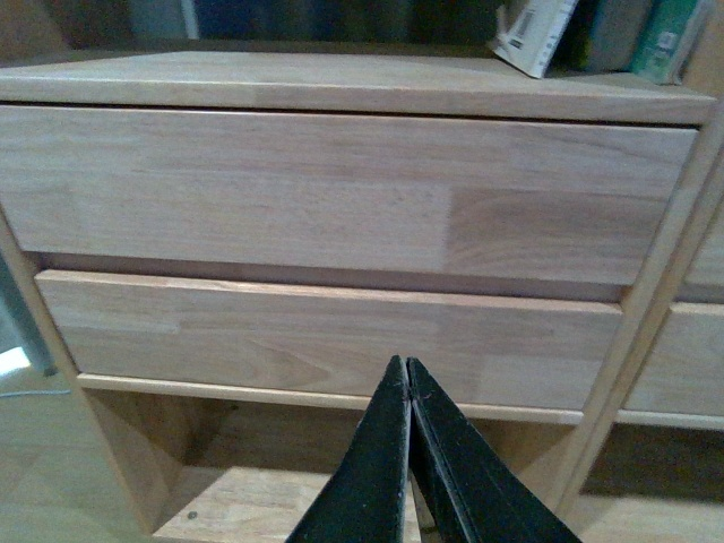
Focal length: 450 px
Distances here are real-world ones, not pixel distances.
distance from point 498,475 to point 527,169? A rough figure will do. Say it as you would aloud.
three hundred two millimetres

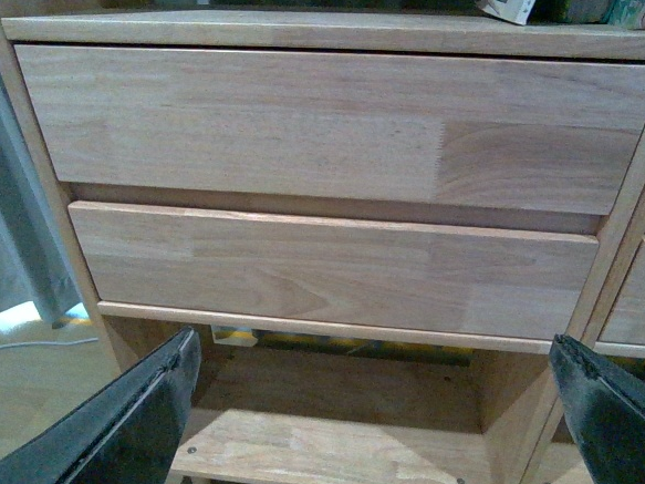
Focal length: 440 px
distance from point 642,438 to point 141,226? A rough figure will do. Say it as you would aloud.
four hundred seventy-six millimetres

